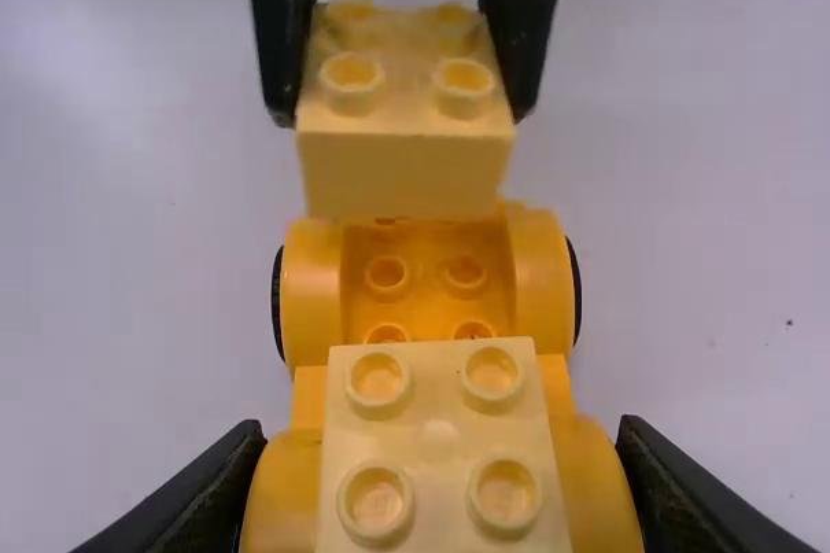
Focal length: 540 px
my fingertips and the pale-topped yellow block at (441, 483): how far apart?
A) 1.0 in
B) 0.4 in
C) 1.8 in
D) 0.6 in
A
